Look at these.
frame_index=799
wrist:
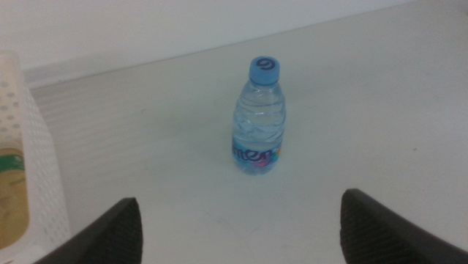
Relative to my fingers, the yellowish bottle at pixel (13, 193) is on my left.
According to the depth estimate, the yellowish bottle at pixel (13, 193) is 37.5 cm from the camera.
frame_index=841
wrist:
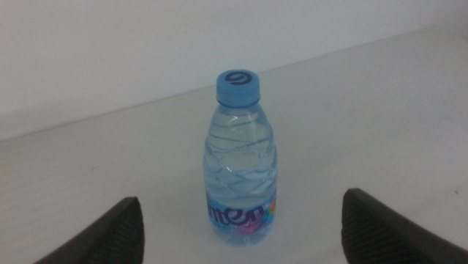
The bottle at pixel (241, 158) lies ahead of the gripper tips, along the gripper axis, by 12.2 cm.
